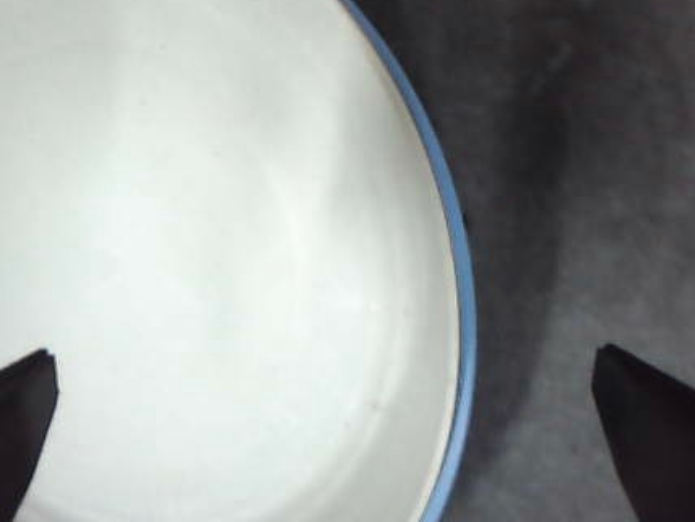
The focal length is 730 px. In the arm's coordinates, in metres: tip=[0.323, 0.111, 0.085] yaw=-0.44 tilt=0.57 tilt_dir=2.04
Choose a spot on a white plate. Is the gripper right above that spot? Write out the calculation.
White plate: pixel (101, 132)
Spot straight below the gripper: (417, 322)
Error right in the picture ≈ -0.094 m
Error up in the picture ≈ 0.043 m
Picture right, in the arm's axes = (cos(yaw), sin(yaw)) = (cos(-0.44), sin(-0.44)) = (0.905, -0.426)
Picture up, in the arm's axes = (-sin(yaw), cos(yaw)) = (0.426, 0.905)
Move = error right × picture right + error up × picture up = -0.094 × (0.905, -0.426) + 0.043 × (0.426, 0.905) = (-0.067, 0.079) m
Goal = tip + move = (0.323, 0.111) + (-0.067, 0.079) = (0.256, 0.190) m
Distance to move = √((-0.067)² + 0.079²) = 0.104 m
Lined up (within 0.02 m)? 0.104 ≥ 0.02, so no
